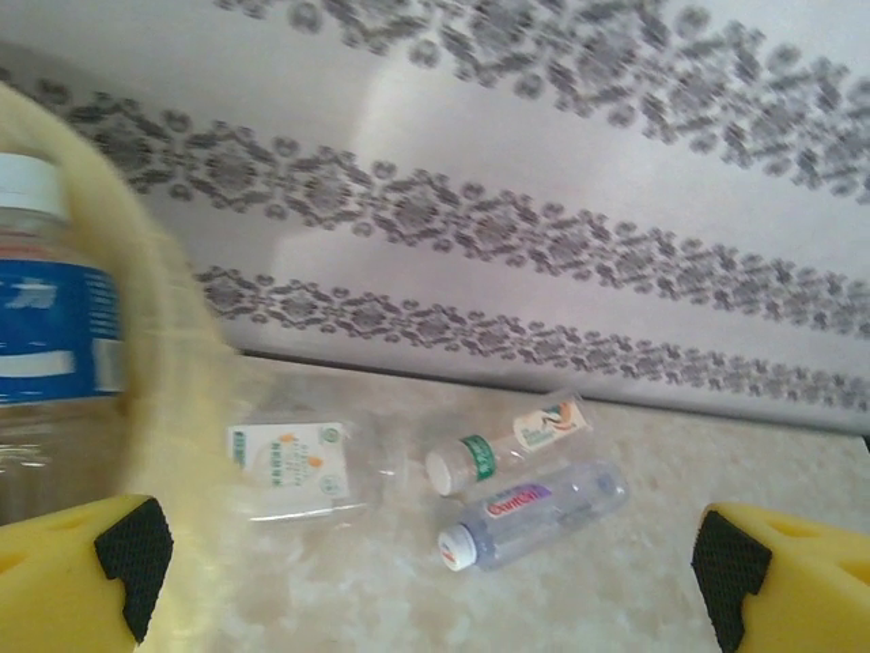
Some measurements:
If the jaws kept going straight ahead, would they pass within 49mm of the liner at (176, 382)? nope
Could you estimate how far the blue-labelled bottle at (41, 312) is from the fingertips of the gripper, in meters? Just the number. 0.156
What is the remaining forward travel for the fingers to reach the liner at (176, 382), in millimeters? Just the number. 61
